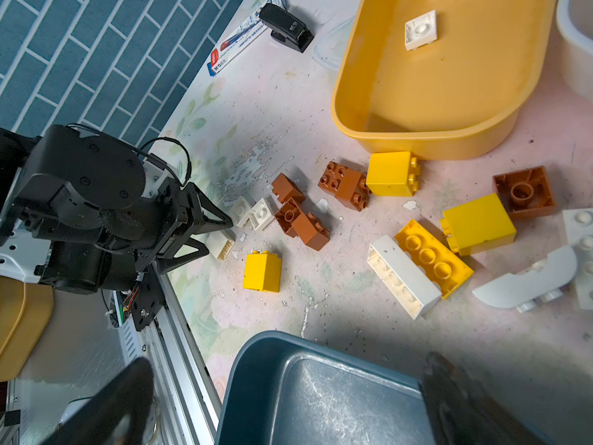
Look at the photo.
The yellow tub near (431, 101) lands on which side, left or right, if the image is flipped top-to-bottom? right
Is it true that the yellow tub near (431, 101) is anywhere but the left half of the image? yes
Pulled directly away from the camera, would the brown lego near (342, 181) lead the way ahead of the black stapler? no
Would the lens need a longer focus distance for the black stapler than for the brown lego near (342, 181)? yes
